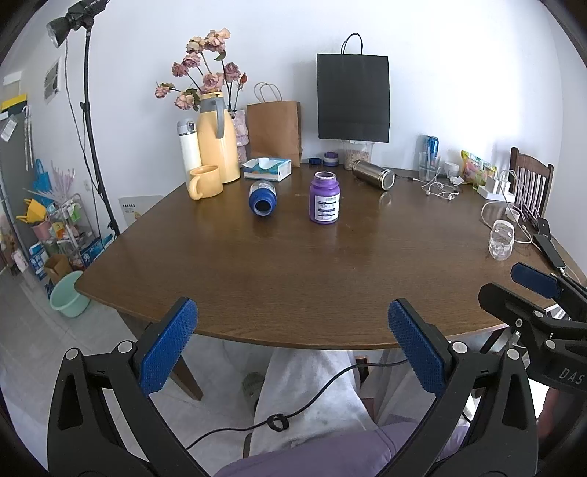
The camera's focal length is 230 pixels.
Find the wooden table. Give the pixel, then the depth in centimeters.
(293, 279), 33.8 cm
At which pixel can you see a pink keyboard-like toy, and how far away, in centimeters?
No pink keyboard-like toy in this image.
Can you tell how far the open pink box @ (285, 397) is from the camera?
Not visible.
